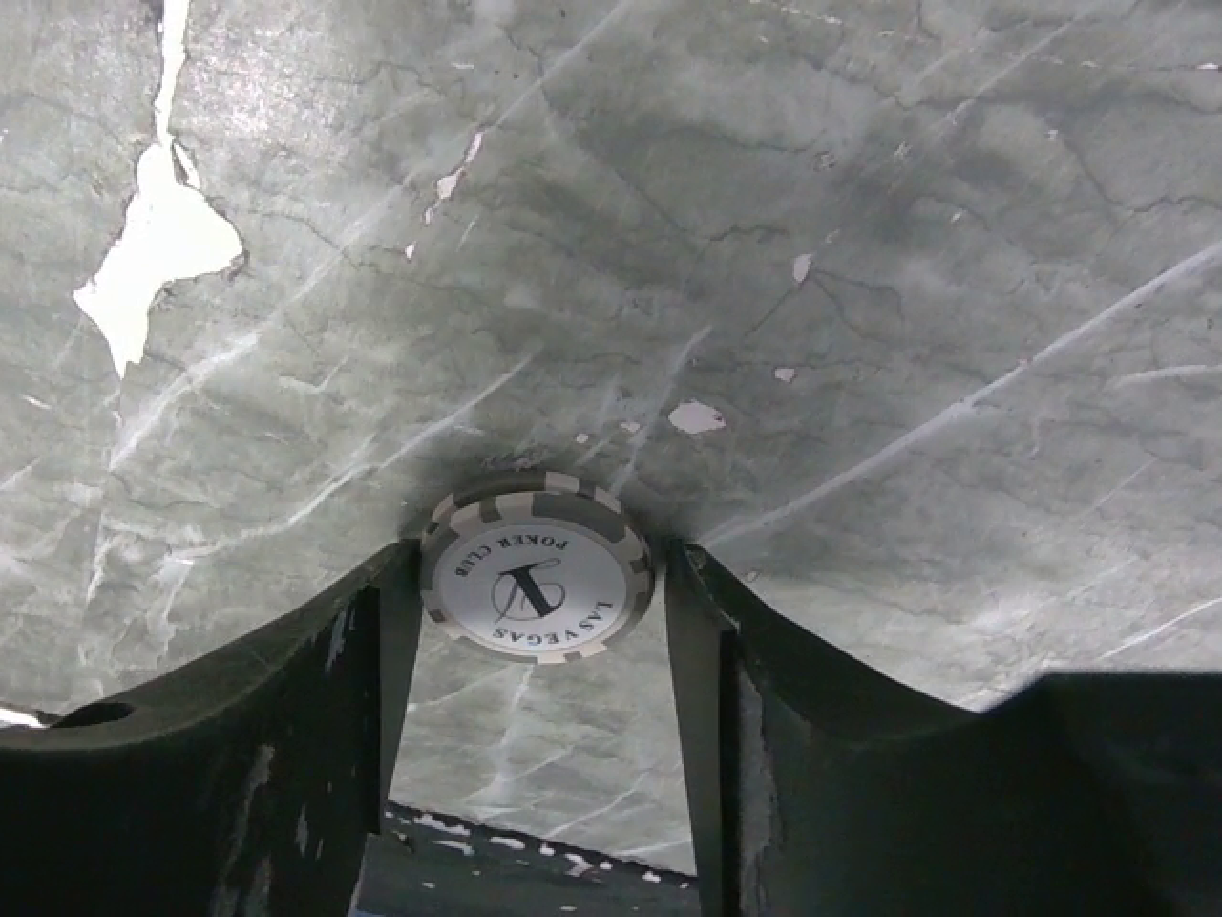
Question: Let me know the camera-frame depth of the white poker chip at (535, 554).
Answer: about 5.5in

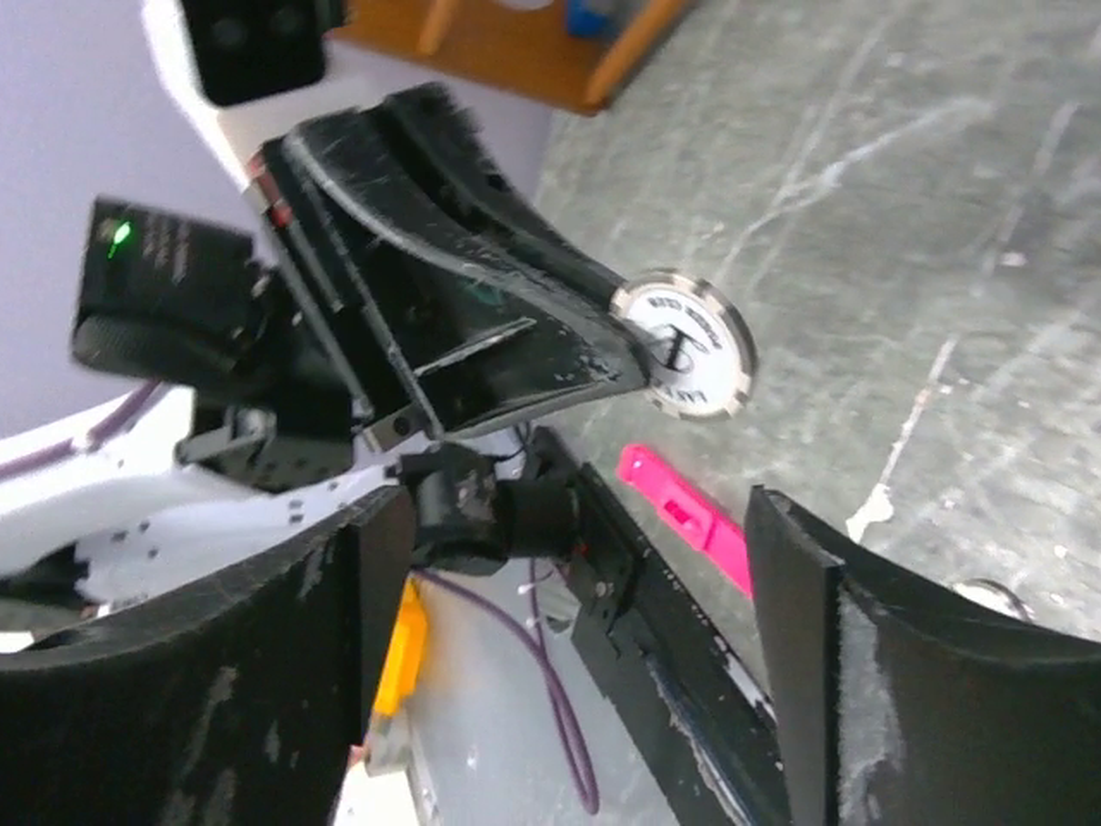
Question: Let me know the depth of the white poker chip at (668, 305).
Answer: about 6.7in

